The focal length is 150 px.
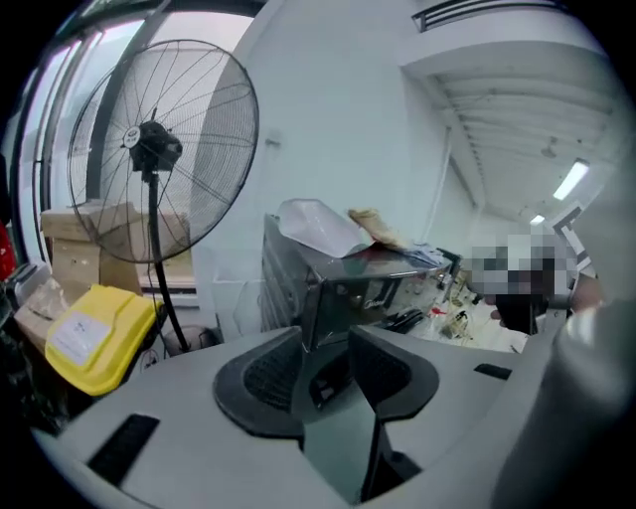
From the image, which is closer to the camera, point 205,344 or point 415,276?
point 415,276

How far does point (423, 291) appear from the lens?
352 mm

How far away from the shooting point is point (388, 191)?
120.4cm

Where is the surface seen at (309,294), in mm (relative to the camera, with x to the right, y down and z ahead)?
(-19, 60, 211)

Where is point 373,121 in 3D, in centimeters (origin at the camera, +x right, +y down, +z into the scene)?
(37.5, -98.0, 87.6)

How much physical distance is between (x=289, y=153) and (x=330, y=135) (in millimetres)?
296

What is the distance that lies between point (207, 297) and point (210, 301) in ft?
0.116

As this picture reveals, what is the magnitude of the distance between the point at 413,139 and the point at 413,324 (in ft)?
5.422

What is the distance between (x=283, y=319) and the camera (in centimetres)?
33.4

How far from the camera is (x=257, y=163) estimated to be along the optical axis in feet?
2.274

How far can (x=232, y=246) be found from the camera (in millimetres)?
782

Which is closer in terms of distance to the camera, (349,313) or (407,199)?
(349,313)

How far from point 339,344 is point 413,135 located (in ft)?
5.873

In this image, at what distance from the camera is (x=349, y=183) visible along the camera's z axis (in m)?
0.995

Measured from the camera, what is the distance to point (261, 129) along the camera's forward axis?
0.626m

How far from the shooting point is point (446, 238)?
8.196 ft

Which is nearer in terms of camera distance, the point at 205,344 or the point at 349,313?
the point at 349,313

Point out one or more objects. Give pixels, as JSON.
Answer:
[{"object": "standing fan", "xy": [149, 149]}]
